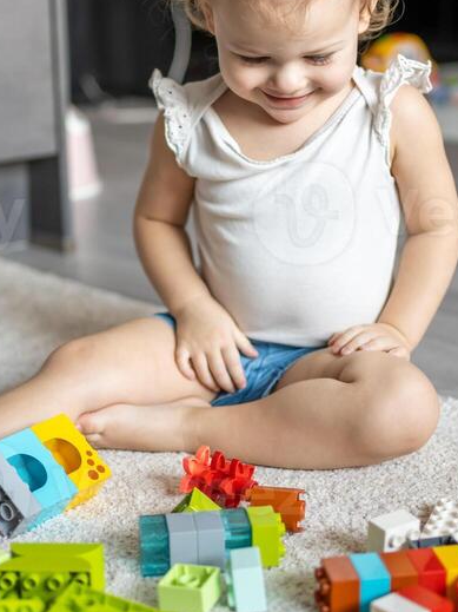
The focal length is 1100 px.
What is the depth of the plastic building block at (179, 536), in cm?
75.5
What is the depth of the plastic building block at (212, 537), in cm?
75.8
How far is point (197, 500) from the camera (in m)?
0.83
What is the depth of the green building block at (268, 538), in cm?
77.5
